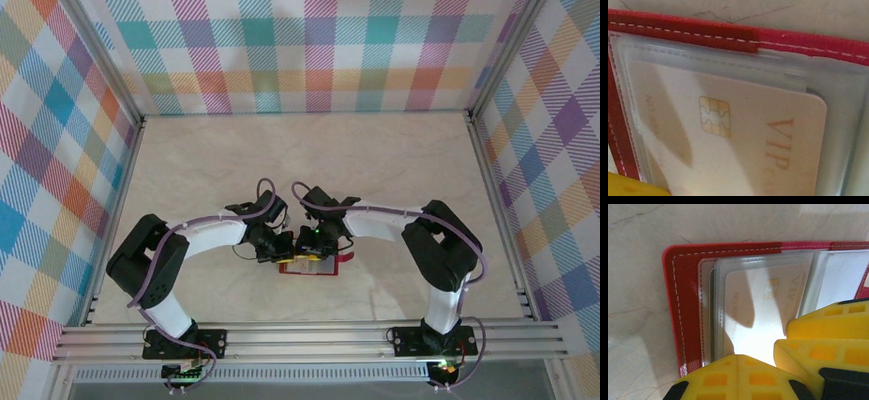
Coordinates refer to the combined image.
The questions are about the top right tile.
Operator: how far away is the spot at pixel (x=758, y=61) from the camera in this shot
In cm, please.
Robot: 7.2 cm.
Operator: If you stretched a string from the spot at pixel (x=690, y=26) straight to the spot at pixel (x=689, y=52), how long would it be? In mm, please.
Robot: ~6 mm
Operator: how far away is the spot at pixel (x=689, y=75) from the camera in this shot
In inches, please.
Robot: Estimated at 3.2 in.
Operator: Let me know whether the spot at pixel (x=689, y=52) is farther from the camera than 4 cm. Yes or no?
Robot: Yes
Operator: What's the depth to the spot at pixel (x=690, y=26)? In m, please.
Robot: Looks like 0.078 m.
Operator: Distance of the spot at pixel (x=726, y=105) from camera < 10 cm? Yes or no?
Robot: Yes
